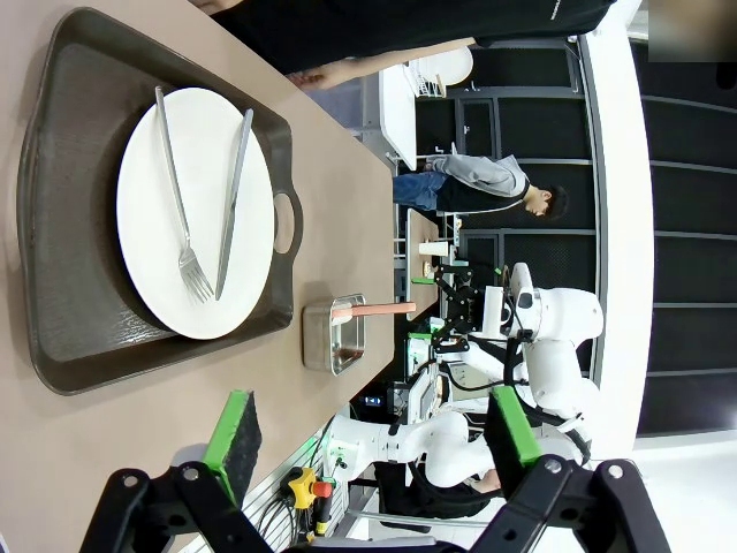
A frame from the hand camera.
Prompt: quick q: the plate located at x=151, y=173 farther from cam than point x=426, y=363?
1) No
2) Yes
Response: 1

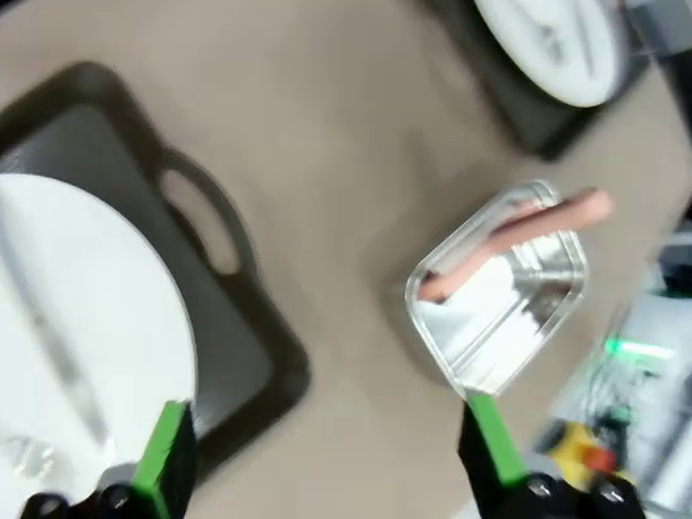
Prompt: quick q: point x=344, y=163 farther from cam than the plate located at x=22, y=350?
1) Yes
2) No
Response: 1

